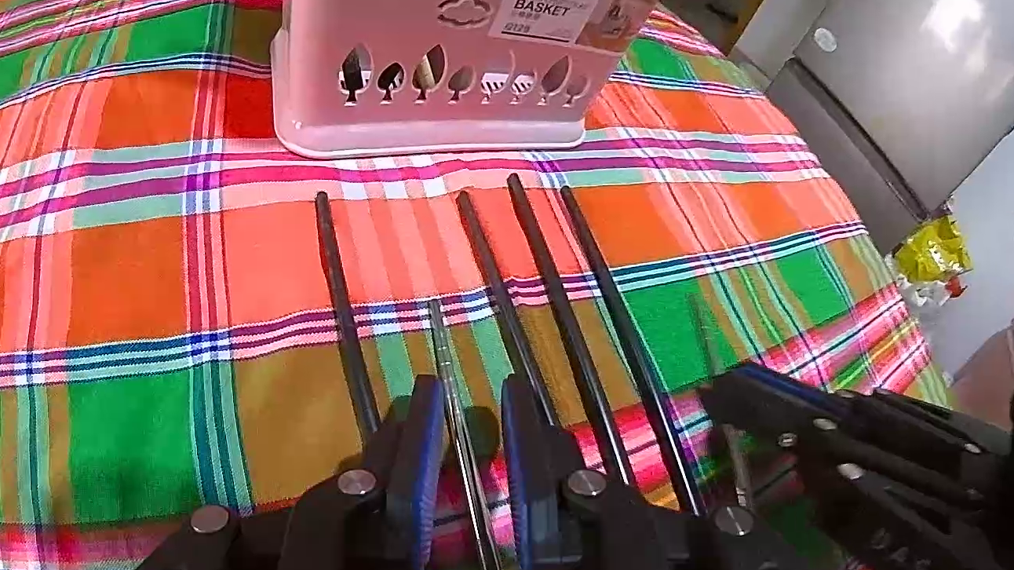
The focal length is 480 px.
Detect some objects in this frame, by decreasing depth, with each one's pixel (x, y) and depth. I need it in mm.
1. black chopstick: [647, 385]; 160 mm
2. black chopstick: [521, 356]; 150 mm
3. black chopstick: [593, 398]; 148 mm

